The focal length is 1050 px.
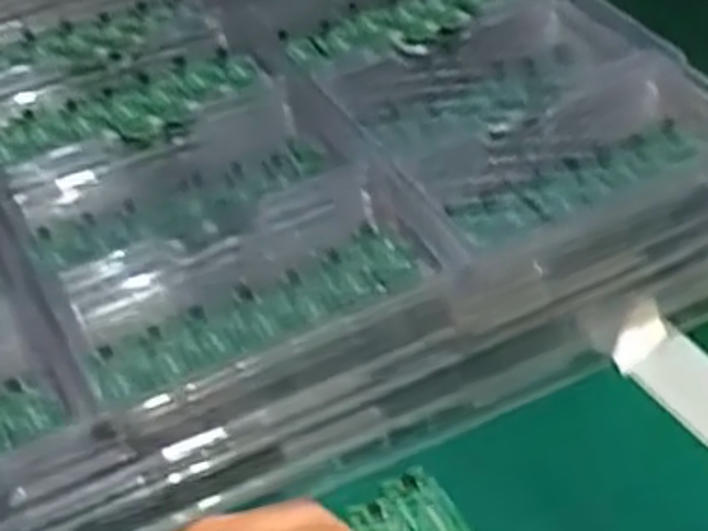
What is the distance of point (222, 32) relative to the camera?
668mm

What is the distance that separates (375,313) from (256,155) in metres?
0.166

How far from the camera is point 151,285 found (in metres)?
0.498

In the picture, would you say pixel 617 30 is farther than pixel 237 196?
Yes

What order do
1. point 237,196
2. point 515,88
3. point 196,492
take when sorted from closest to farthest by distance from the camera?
point 196,492
point 237,196
point 515,88

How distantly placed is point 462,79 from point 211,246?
0.195 m

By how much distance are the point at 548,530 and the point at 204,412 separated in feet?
0.644

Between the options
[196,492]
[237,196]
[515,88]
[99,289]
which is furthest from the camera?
[515,88]

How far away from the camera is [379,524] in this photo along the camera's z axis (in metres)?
0.451

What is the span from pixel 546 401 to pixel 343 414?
0.108 metres

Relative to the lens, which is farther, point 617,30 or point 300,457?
point 617,30

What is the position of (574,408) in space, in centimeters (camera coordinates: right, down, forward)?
(10.9, 7.1, 50.4)

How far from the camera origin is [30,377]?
466mm

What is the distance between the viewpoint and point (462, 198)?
1.739 feet

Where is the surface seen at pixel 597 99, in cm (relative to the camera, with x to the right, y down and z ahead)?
(13.4, -8.9, 58.1)

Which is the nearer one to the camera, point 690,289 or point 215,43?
point 690,289

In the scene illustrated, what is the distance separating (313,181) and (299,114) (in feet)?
0.252

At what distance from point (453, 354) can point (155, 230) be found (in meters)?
0.162

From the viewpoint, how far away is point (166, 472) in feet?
1.413

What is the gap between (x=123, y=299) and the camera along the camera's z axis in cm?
49.5

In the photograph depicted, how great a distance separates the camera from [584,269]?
1.602ft

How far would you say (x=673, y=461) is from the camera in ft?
1.641

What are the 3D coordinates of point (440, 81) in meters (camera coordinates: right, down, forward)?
(0.051, -0.103, 0.616)
